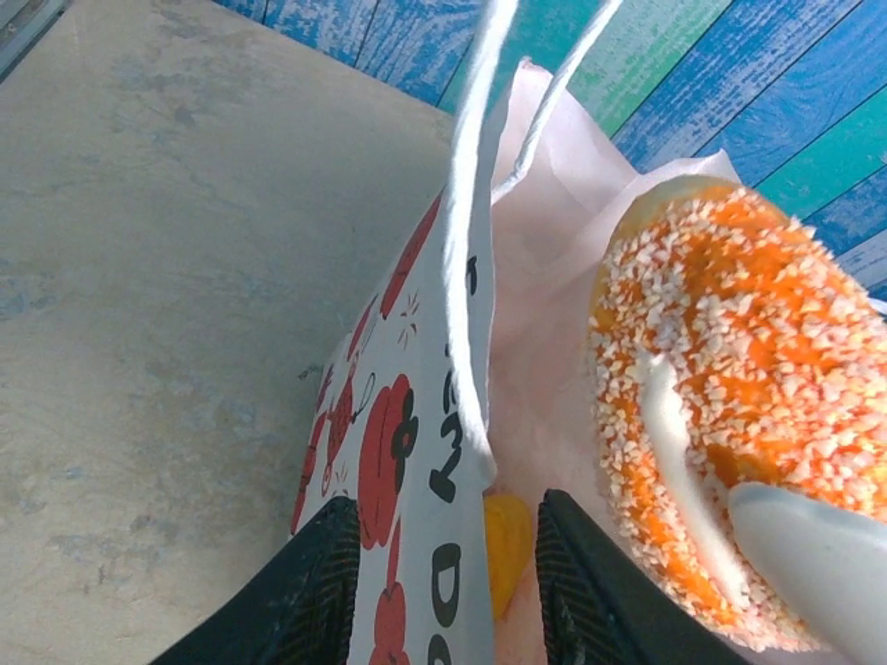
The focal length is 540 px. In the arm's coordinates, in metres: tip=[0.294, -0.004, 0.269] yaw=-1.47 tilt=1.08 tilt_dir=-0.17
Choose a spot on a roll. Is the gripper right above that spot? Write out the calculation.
Roll: pixel (735, 416)
Where the gripper would land: (247, 616)
Error right in the image ≈ 0.041 m
Error up in the image ≈ 0.015 m
Image right, in the arm's axes = (cos(yaw), sin(yaw)) = (cos(-1.47), sin(-1.47)) = (0.101, -0.995)
Image up, in the arm's axes = (-sin(yaw), cos(yaw)) = (0.995, 0.101)
Move = error right * image right + error up * image up = 0.041 * (0.101, -0.995) + 0.015 * (0.995, 0.101) = (0.019, -0.039) m
Goal = tip + move = (0.294, -0.004) + (0.019, -0.039) = (0.313, -0.043) m
Distance to move = sqrt(0.019^2 + (-0.039)^2) = 0.043 m
Lined up (within 0.02 m)? 0.043 >= 0.02, so no
